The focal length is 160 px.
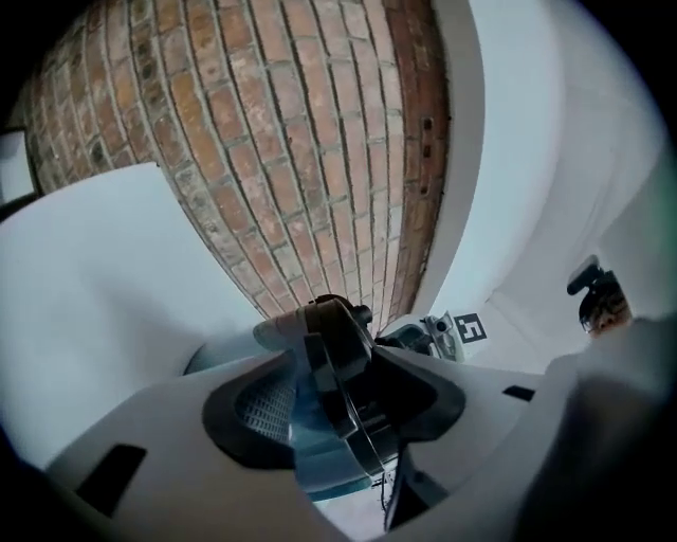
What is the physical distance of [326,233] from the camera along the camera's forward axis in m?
0.402

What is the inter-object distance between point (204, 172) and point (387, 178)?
40.4cm

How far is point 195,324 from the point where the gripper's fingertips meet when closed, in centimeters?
24.6

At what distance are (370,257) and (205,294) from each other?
454 millimetres

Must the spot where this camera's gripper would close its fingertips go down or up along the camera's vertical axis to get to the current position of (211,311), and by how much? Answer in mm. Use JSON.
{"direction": "down", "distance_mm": 27}

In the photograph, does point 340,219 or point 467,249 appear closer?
point 340,219

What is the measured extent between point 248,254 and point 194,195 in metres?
0.174

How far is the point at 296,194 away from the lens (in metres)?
0.316

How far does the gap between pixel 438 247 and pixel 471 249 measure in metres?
0.116

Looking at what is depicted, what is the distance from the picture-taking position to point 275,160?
26.0 cm

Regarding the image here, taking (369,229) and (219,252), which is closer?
(219,252)

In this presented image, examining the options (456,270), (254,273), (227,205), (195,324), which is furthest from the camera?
(456,270)

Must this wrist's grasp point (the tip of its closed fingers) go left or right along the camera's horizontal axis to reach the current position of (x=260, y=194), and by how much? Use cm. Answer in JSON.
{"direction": "left", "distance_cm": 15.5}

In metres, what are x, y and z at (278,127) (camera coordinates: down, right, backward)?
(-0.256, -0.100, -0.225)

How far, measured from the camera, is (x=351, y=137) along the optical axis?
0.913 feet

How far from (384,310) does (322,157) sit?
2.389 ft

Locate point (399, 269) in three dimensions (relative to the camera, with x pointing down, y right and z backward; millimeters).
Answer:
(2, 260, -613)

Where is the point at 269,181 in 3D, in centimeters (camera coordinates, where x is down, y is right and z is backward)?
(-17.2, -12.8, -28.0)

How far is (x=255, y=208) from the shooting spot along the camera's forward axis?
30.0 centimetres

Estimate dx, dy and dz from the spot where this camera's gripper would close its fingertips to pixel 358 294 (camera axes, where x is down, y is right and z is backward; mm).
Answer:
(48, 85, -505)

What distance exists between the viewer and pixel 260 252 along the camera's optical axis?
0.365m

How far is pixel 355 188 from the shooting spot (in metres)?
0.355

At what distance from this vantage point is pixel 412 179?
15.22 inches

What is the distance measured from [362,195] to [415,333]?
32.7 cm

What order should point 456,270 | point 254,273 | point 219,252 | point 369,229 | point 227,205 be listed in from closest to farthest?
1. point 227,205
2. point 219,252
3. point 254,273
4. point 369,229
5. point 456,270

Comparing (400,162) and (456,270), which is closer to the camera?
(400,162)

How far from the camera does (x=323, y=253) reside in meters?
0.437
